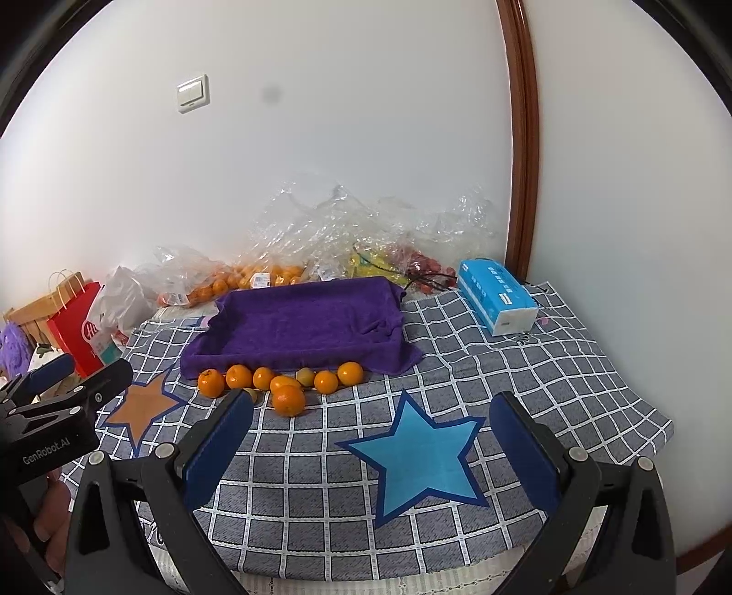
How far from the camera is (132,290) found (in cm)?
56.3

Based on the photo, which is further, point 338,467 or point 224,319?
point 224,319

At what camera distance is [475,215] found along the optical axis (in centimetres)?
56.9

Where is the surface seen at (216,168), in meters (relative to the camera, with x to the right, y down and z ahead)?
(-0.372, -0.343, 0.537)

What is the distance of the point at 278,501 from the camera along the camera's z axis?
235mm

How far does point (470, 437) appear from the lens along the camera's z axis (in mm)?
284

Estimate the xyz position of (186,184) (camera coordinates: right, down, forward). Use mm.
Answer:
(-464, -319, 544)

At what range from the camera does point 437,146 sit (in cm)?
56.2

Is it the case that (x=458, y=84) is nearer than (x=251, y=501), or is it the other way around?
(x=251, y=501)

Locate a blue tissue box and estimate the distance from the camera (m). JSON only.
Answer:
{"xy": [496, 301], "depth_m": 0.412}

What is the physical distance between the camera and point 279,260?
2.012ft

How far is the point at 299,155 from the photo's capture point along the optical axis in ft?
1.806

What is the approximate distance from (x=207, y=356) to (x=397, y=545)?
36.5cm

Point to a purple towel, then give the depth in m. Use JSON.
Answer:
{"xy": [301, 325], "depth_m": 0.492}

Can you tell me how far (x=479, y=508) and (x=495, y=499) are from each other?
0.019 m

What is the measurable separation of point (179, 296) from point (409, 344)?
52.4cm

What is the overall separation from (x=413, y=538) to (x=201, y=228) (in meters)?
0.761

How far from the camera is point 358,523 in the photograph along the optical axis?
8.59 inches

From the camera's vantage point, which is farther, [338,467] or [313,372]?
[313,372]
